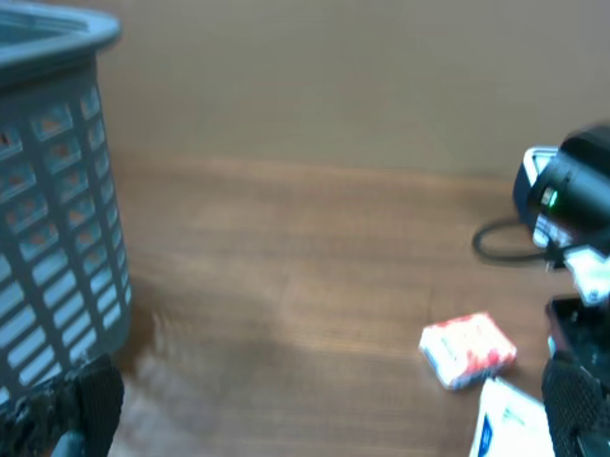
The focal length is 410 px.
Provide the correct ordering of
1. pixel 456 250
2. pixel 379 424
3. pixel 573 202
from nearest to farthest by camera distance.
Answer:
1. pixel 573 202
2. pixel 379 424
3. pixel 456 250

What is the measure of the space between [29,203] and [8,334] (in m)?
0.088

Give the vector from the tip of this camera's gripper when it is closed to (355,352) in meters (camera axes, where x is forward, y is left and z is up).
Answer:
(0.305, -0.043, -0.087)

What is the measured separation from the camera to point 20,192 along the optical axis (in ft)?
0.842

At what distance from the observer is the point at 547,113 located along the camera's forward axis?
23.43 inches

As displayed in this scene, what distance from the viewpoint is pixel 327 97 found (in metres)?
0.638

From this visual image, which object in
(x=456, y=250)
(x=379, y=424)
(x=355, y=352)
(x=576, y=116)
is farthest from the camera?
(x=576, y=116)

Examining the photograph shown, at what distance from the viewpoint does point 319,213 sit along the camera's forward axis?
0.592 m

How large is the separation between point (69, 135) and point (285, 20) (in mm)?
405

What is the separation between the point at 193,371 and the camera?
0.389 meters

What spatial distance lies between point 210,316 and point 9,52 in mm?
291

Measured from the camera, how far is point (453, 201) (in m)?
0.615

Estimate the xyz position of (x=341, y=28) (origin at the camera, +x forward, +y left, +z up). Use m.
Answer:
(0.575, -0.052, 0.281)

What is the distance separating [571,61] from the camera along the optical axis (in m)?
0.547

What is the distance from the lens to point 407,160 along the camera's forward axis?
682 millimetres

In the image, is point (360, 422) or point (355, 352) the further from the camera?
point (355, 352)

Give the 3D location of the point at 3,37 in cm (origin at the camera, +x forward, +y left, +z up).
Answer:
(34.0, 23.6, 15.0)

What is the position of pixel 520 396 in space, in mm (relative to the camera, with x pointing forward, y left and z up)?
(336, -184, -144)

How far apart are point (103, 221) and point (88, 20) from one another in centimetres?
14.2

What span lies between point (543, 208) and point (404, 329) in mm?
215

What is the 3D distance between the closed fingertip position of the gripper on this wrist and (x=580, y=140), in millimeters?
218

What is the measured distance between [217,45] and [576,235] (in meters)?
0.555

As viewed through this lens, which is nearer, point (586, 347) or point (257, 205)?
point (586, 347)

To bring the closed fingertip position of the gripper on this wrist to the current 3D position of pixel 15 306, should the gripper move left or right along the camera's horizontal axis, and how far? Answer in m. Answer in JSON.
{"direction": "left", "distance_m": 0.192}

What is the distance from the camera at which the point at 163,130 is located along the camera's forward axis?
0.724 m

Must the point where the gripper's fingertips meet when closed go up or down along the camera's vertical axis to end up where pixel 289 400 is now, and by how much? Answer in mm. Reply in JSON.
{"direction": "down", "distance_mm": 117}
